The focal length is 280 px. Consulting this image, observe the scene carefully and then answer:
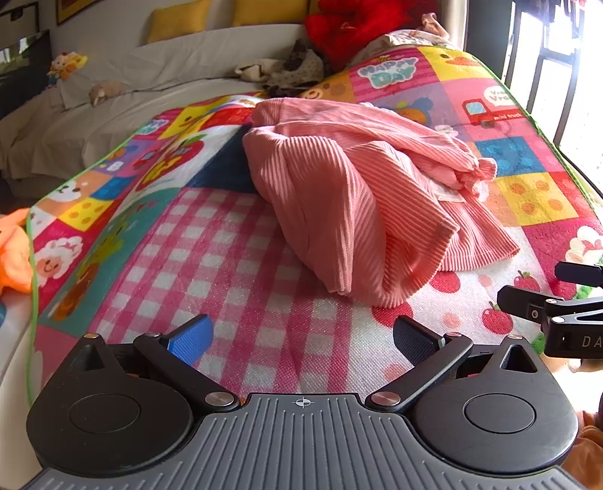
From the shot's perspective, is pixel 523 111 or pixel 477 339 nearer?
pixel 477 339

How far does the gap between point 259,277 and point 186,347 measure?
4.06 inches

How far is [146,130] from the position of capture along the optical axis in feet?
2.360

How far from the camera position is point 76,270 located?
28.2 cm

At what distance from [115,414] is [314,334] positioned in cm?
13.5

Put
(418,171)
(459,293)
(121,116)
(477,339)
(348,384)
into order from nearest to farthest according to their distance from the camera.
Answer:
(348,384), (477,339), (459,293), (418,171), (121,116)

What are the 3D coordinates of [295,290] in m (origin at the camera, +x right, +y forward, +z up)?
(-0.004, 0.195, -0.028)

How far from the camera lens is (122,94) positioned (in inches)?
44.57

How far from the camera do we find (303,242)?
0.656ft

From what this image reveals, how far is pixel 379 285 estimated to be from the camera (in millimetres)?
177

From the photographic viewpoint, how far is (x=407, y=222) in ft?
0.546

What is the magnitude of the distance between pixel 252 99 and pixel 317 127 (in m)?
0.513

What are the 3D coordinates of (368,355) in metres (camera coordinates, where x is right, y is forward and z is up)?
(0.039, 0.157, -0.063)

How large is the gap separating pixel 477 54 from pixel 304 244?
1.190m

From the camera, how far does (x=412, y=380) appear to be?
6.5cm

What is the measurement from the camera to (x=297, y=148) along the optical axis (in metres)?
0.206

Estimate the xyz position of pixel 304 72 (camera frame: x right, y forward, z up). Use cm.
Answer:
(0.8, 83.5, 60.7)

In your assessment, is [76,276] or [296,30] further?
[296,30]

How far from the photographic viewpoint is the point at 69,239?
37.5 cm

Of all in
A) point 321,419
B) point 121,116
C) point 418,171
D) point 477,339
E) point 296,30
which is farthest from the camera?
point 296,30

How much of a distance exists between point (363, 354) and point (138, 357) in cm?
12.4

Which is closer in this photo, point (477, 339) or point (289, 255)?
point (477, 339)

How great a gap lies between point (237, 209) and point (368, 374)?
187 millimetres
